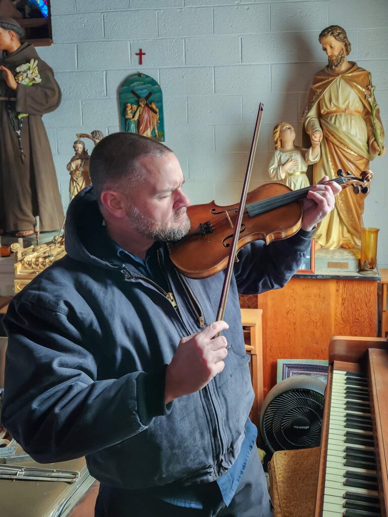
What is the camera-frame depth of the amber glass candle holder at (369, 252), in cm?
262.3
